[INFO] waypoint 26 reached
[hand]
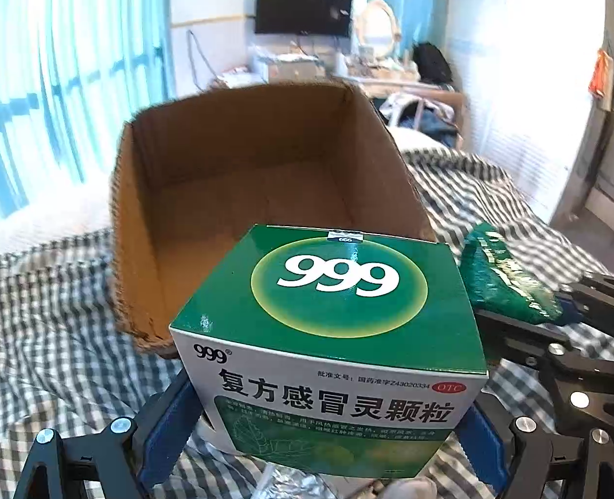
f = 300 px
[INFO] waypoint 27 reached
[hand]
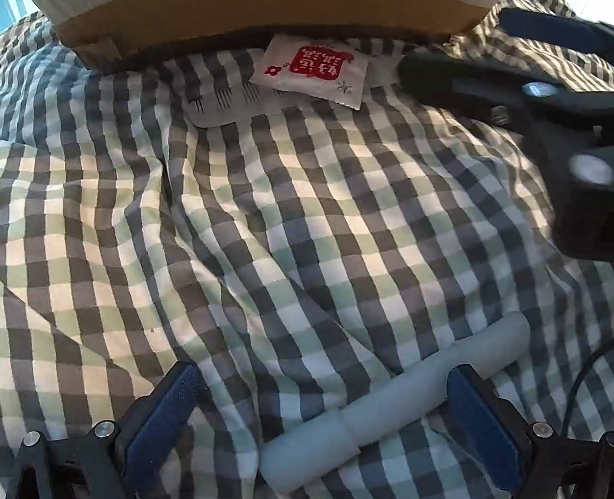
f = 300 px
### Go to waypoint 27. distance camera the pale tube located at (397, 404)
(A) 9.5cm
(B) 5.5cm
A

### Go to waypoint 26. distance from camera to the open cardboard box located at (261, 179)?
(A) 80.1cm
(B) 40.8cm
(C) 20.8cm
B

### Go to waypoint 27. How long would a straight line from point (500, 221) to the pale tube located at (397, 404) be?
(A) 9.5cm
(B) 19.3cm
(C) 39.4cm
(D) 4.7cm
A

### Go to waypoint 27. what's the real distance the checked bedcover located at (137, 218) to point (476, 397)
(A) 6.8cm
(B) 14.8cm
B

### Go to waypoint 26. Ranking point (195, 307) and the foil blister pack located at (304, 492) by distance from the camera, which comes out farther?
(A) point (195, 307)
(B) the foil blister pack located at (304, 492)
B

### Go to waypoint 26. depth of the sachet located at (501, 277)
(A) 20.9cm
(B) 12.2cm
B

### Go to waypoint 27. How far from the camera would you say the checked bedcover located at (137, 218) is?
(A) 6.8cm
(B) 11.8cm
B

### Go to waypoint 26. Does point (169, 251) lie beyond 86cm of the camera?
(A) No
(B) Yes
A

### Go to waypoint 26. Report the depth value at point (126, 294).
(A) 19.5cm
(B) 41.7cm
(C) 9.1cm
A

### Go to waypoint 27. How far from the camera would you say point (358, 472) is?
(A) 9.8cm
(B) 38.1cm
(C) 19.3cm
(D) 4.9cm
A

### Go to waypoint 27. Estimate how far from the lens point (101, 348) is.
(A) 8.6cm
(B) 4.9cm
A

